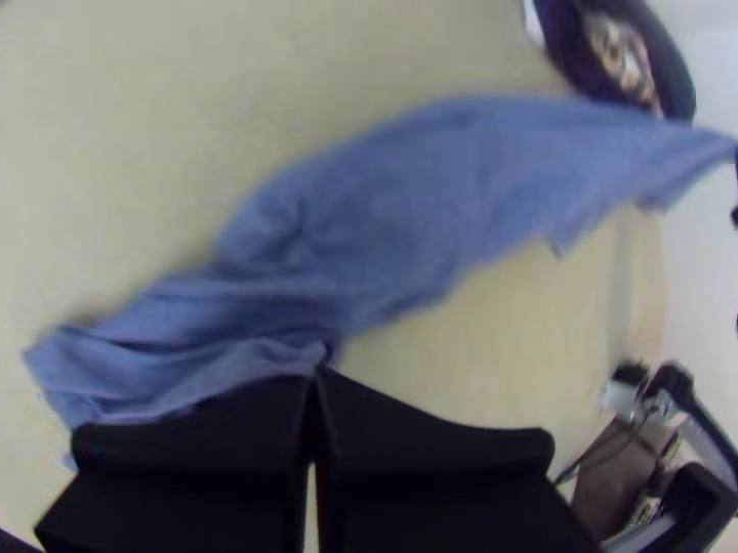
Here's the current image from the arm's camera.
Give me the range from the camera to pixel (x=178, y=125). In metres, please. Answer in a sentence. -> The depth at pixel (x=178, y=125) is 0.196 m.
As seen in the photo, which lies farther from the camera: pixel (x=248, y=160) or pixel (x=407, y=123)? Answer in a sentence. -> Between pixel (x=407, y=123) and pixel (x=248, y=160), the one that lies farther from the camera is pixel (x=407, y=123).
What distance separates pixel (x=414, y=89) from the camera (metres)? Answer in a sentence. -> Pixel (x=414, y=89) appears at a camera distance of 0.268 m.
